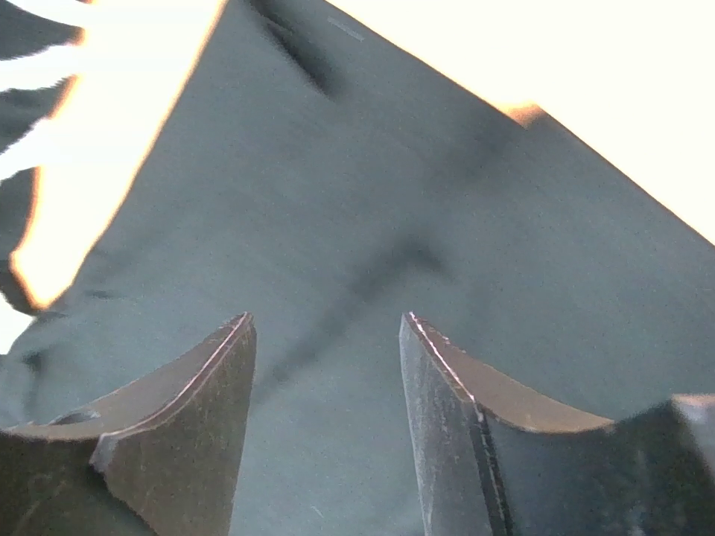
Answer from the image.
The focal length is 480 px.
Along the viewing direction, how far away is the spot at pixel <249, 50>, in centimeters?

22.3 centimeters

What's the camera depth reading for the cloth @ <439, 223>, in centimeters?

22.7 centimeters

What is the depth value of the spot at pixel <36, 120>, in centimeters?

25.9 centimeters

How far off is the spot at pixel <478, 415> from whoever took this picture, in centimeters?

7.0 centimeters

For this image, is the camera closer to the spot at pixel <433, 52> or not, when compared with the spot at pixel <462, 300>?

yes

